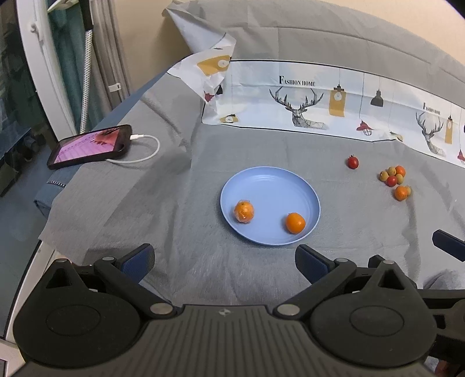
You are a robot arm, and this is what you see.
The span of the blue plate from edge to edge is 19.4 cm.
